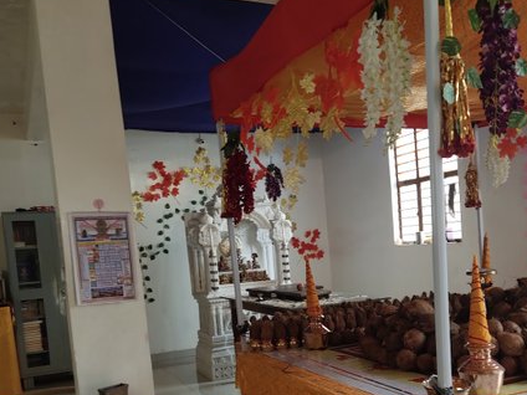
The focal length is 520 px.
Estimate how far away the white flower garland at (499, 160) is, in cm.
268.2
